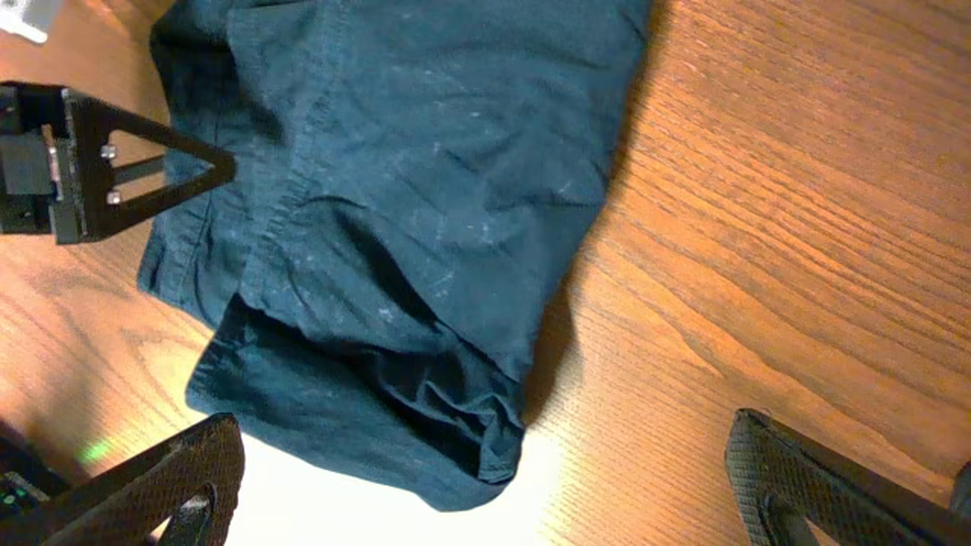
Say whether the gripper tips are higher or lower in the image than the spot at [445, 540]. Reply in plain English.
The gripper tips are higher in the image.
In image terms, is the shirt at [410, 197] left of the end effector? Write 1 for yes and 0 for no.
1
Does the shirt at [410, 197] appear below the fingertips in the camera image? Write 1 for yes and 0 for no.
0.
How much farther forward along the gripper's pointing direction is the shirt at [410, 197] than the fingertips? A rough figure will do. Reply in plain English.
Ignoring sideways offset, the shirt at [410, 197] is ahead of the fingertips along the tool axis by 22 cm.
